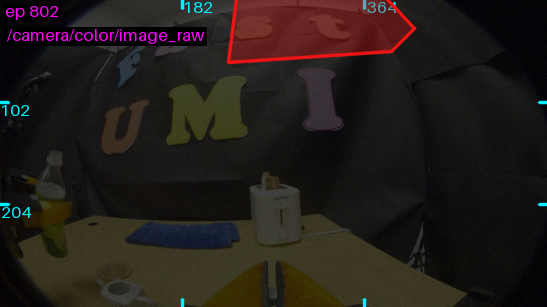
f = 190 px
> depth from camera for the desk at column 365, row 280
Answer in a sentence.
The distance from the camera to the desk at column 365, row 280 is 25.2 cm.
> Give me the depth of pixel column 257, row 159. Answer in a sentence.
The photo places pixel column 257, row 159 at a depth of 73.5 cm.
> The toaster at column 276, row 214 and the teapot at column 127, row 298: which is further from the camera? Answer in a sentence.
Out of the toaster at column 276, row 214 and the teapot at column 127, row 298, the one further from the camera is the toaster.
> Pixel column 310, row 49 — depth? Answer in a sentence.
From the lens, pixel column 310, row 49 is about 78.0 cm away.
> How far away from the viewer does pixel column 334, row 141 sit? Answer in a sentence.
Pixel column 334, row 141 sits 73.1 cm from the camera.
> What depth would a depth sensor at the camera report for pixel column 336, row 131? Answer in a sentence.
The z-distance from the camera to pixel column 336, row 131 is 73.0 cm.
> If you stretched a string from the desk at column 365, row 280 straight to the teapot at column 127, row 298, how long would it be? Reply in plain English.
Straight-line distance, the desk at column 365, row 280 to the teapot at column 127, row 298: 39.7 cm.
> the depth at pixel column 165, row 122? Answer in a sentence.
The depth of pixel column 165, row 122 is 76.7 cm.
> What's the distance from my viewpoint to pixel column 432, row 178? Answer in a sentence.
The distance from the camera to pixel column 432, row 178 is 60.8 cm.
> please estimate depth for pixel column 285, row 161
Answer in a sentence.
Measured from the camera, pixel column 285, row 161 is 73.4 cm away.
